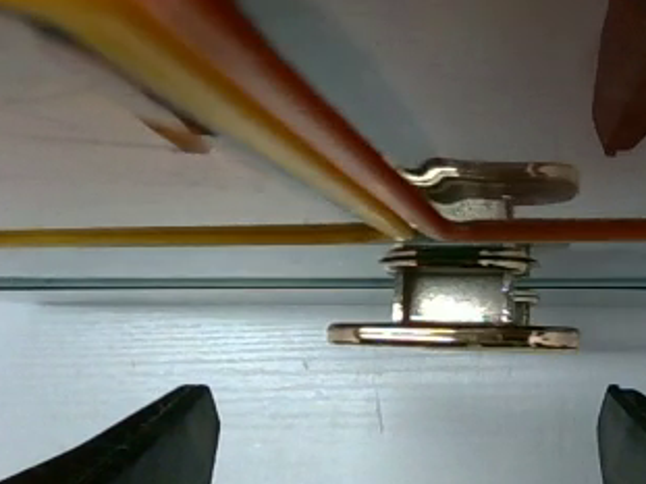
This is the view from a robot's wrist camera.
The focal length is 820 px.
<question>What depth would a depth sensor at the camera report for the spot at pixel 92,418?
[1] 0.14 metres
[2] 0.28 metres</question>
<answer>[2] 0.28 metres</answer>
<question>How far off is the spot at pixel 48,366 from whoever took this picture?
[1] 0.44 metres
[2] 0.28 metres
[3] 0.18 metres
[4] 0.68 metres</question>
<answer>[2] 0.28 metres</answer>
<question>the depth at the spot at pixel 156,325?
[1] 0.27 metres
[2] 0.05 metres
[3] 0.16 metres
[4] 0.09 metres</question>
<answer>[1] 0.27 metres</answer>
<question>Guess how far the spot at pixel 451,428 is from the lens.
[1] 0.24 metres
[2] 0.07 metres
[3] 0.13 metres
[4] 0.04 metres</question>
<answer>[1] 0.24 metres</answer>
